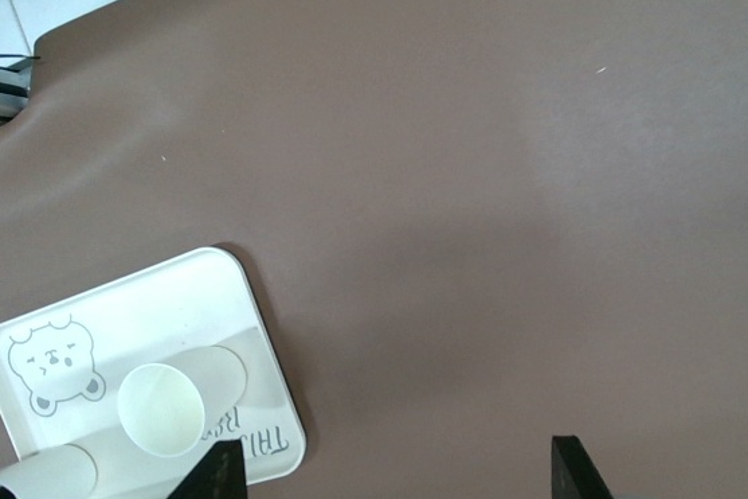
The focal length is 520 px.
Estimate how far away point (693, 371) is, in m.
0.409
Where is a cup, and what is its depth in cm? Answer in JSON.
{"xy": [171, 400], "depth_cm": 43.7}
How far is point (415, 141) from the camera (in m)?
0.427
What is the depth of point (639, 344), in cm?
41.4
